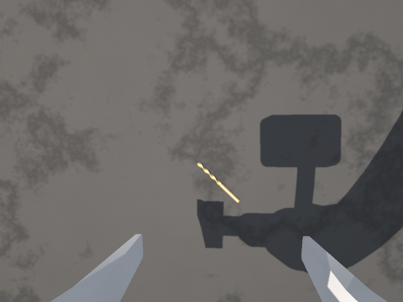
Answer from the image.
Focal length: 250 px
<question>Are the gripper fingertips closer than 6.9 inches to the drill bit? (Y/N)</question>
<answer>Y.</answer>
